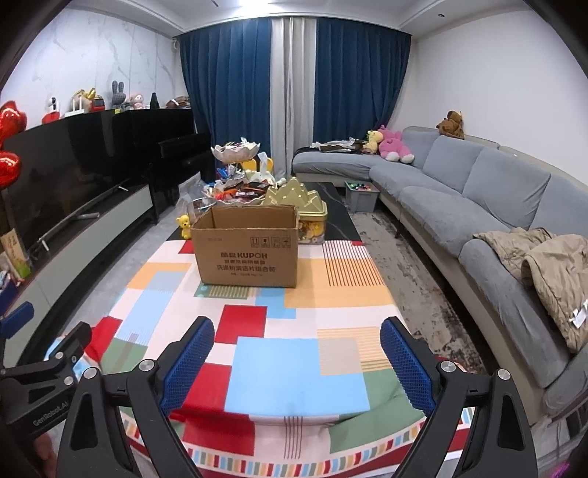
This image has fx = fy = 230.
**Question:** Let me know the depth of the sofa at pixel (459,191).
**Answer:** 1.41 metres

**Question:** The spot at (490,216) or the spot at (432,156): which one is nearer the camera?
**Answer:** the spot at (490,216)

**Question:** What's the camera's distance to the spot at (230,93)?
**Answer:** 2.22 metres

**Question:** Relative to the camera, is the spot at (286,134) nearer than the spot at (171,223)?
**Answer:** no

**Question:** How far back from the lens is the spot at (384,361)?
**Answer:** 0.36 metres

